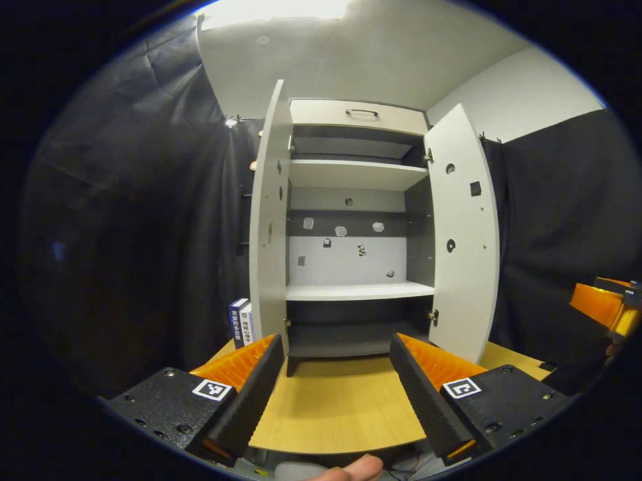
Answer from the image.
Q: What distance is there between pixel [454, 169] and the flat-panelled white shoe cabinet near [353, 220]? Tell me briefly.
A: About 19.0 inches apart.
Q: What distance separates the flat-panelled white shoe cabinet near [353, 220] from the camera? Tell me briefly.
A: Depth: 34.0 inches.
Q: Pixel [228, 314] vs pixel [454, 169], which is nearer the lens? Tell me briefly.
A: The nearer one is pixel [454, 169].
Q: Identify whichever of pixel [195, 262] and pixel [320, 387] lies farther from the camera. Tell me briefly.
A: Pixel [195, 262] sits farther back.
